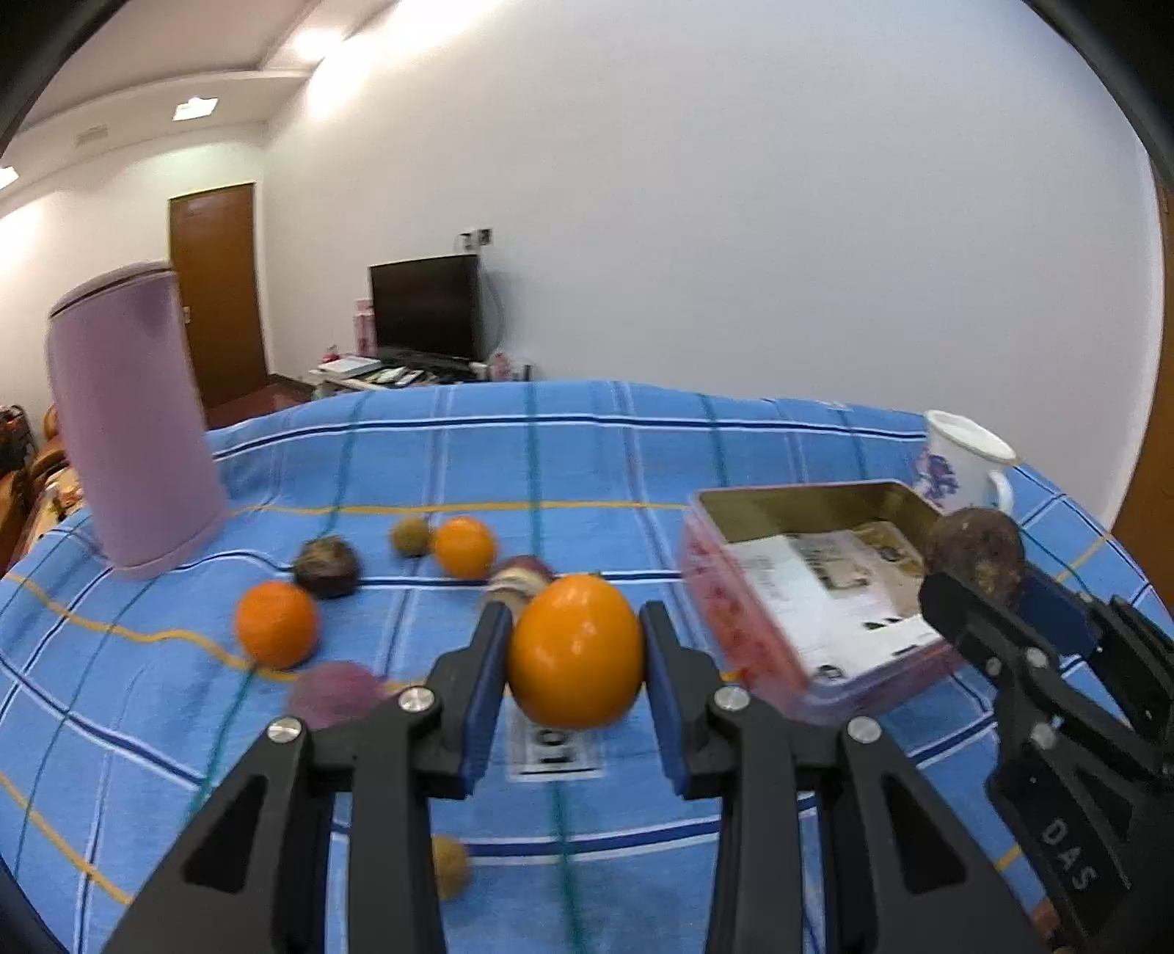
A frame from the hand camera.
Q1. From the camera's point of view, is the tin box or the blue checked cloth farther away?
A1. the blue checked cloth

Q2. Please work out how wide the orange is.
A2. ~32 mm

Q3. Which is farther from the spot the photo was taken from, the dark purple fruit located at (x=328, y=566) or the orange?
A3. the dark purple fruit

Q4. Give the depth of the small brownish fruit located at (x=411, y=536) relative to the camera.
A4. ~274 mm

